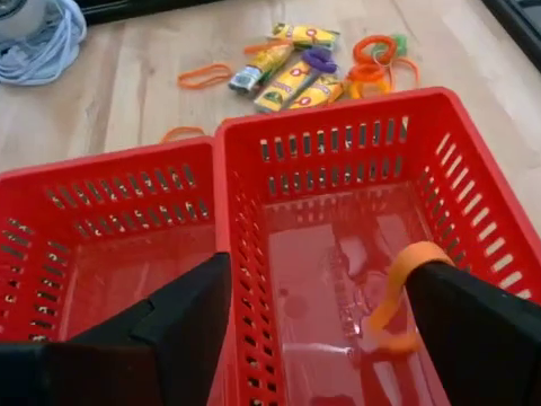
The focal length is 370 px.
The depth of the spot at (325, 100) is forty-three centimetres.
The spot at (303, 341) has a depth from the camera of seventeen centimetres.
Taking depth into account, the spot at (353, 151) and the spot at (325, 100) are twenty-six centimetres apart.
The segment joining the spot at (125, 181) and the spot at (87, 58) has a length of forty-seven centimetres.
